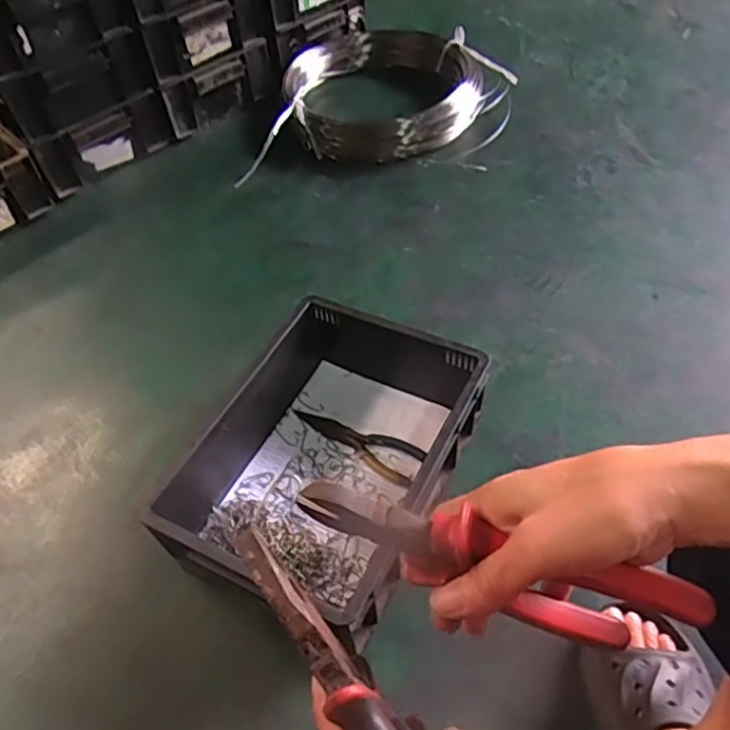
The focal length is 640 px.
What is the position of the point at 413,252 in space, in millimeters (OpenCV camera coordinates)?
(77, -177, 1013)

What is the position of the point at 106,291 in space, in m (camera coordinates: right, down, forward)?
(-0.408, -0.117, 1.017)

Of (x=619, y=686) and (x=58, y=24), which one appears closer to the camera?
(x=619, y=686)

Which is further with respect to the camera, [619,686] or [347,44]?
[347,44]

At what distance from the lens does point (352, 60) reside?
1336 millimetres

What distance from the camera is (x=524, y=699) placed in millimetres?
581

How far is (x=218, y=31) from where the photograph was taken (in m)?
1.19

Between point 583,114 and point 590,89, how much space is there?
0.308 ft

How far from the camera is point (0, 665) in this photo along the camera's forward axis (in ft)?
2.16

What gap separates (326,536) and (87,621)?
0.27m

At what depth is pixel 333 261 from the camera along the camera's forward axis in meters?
1.01

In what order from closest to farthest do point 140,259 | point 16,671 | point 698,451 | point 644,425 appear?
point 698,451
point 16,671
point 644,425
point 140,259

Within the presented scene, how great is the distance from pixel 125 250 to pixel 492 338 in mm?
625

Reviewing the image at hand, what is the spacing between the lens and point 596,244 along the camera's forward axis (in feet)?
3.20

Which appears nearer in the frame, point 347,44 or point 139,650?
point 139,650

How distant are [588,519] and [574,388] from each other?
606mm

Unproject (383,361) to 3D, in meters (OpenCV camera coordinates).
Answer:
(0.023, -0.004, 0.812)

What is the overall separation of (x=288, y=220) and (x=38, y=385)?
1.519 feet

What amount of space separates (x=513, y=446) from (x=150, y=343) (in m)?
0.54

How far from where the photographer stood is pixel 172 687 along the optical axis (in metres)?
0.63

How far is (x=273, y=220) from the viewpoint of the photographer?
1.08 m

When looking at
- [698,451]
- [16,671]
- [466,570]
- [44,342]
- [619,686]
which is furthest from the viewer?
[44,342]

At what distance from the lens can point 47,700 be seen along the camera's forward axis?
63.4 centimetres
